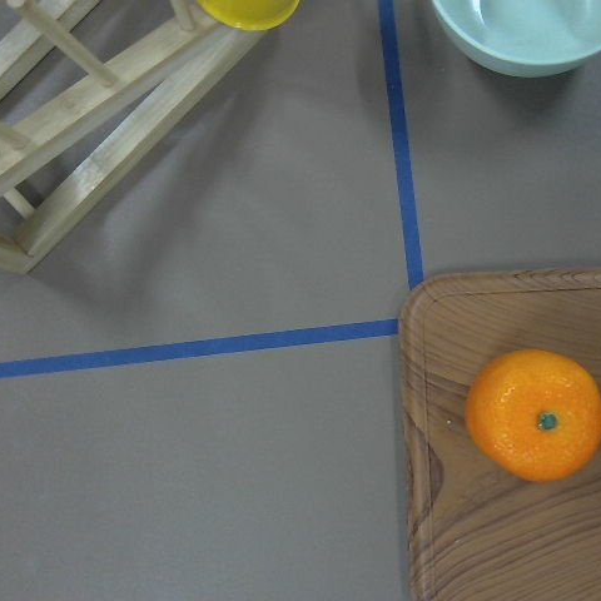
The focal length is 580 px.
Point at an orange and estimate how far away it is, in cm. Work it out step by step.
Position in the image: (534, 403)
Edges: (479, 374), (594, 451)
Size in pixels = √((594 - 479)² + (451 - 374)²) = 138 px
True size ≈ 7.0 cm
Distance = focal length × true size / size in pixels = 580 × 7.0 / 138 = 29.4 cm
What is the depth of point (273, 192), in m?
0.377
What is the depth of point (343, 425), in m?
0.363
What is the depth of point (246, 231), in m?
0.376
